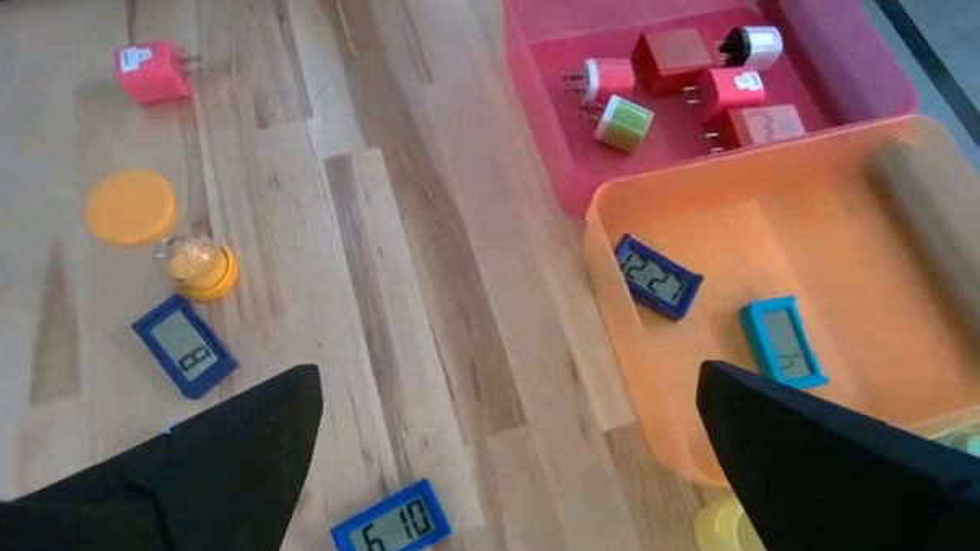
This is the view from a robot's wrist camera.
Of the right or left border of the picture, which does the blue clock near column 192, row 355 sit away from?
Right
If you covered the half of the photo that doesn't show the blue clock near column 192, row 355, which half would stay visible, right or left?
Left
